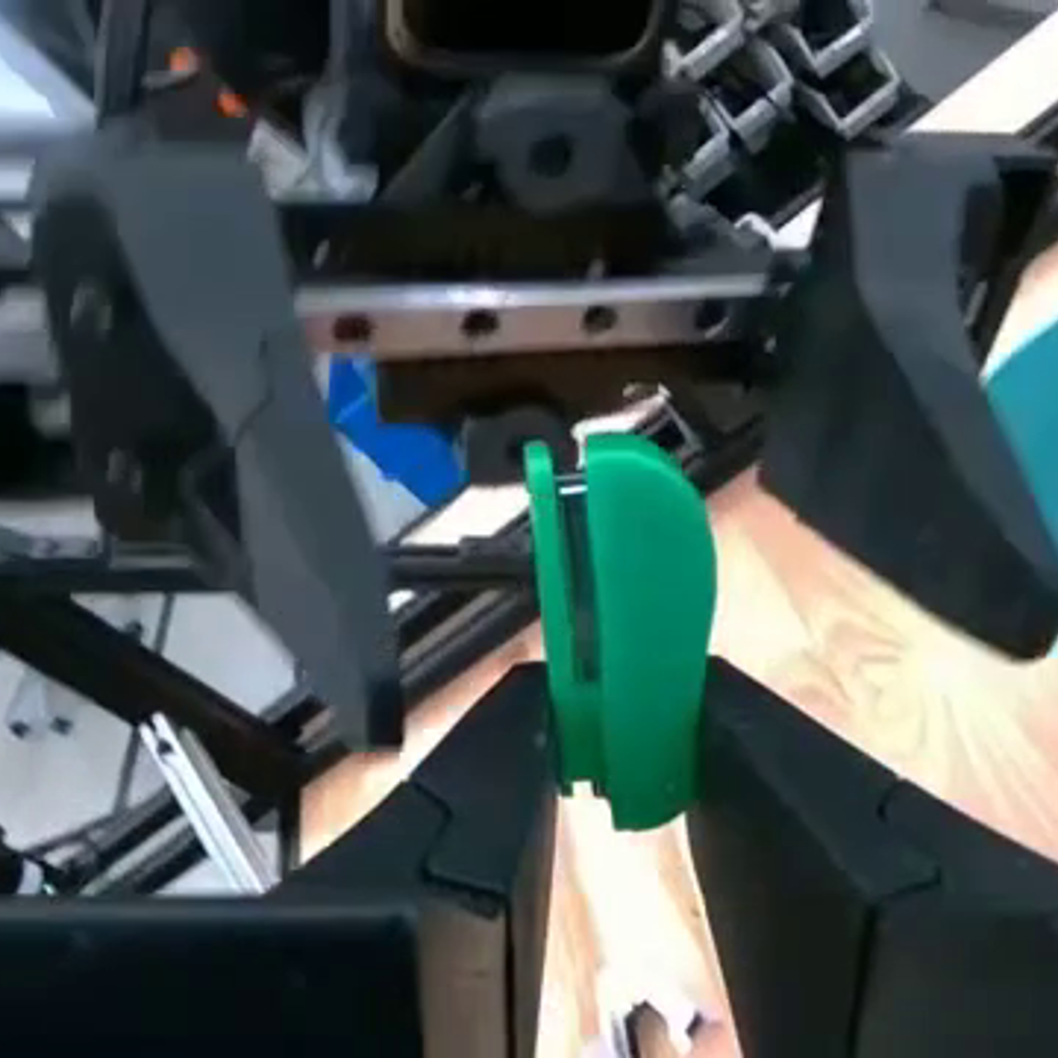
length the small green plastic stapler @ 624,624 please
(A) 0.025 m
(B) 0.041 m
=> (B)
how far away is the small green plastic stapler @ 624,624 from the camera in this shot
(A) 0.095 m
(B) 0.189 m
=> (A)
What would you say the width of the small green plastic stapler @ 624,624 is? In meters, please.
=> 0.017 m
